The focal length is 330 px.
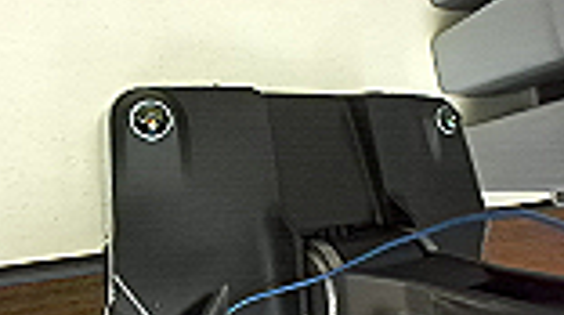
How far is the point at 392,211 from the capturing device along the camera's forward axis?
543 millimetres

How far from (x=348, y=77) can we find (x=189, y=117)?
1.939 feet

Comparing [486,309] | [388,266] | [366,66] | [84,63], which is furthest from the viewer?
[366,66]

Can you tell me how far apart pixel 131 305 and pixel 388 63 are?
35.69 inches

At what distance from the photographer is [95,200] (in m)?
0.64

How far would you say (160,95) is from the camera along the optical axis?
442mm

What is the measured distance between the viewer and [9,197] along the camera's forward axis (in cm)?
59.4

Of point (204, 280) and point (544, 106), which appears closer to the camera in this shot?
point (204, 280)

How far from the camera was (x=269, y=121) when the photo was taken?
540mm

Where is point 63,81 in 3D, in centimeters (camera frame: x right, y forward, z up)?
(-43.8, 64.8, 15.2)

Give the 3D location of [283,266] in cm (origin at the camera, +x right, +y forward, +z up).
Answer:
(0.2, 43.5, -14.5)

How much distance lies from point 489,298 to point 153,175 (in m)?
0.38

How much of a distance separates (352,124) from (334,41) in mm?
415

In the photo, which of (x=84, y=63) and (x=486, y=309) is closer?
(x=486, y=309)

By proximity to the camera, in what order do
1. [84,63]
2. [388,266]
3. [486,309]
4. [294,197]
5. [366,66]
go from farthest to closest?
[366,66] → [84,63] → [294,197] → [388,266] → [486,309]

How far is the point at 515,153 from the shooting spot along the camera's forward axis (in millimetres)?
830

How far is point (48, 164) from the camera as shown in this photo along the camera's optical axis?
0.62m

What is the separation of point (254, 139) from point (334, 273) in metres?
0.22

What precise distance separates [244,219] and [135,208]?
0.458 feet

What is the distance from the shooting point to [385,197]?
21.56 inches

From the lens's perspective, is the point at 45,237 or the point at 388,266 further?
the point at 45,237

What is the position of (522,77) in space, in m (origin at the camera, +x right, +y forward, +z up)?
(0.635, 0.884, 0.210)

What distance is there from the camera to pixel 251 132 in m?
0.48
